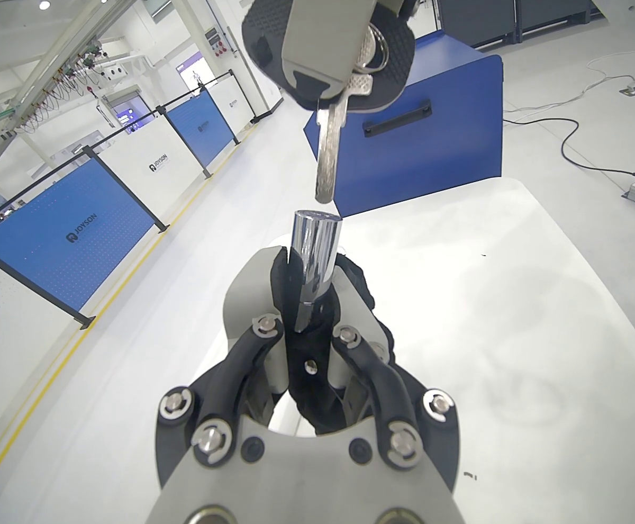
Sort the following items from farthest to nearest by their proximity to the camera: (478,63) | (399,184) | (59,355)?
1. (59,355)
2. (399,184)
3. (478,63)

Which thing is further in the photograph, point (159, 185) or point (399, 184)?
point (159, 185)

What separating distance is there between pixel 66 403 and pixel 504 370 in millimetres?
2466

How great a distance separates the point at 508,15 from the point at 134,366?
16.710 feet

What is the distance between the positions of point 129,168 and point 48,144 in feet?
7.038

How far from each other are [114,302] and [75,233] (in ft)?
2.545

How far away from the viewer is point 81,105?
13.275 ft

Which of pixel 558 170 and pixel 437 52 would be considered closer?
pixel 437 52

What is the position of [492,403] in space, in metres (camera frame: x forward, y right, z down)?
(0.273, 0.197, 0.158)

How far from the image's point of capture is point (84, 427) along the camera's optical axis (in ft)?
4.312

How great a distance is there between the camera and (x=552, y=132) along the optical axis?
1.544 meters

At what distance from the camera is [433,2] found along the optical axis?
10.297ft

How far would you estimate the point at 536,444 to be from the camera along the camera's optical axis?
0.231 metres

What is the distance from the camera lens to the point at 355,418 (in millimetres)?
80

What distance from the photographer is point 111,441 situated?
1171mm

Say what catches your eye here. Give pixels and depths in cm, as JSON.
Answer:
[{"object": "lock cylinder", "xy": [314, 253], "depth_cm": 10.1}, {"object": "key", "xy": [329, 146], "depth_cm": 9.5}]

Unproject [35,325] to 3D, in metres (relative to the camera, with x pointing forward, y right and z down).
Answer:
(1.961, -2.483, 0.553)

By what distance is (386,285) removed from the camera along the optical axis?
0.457 m
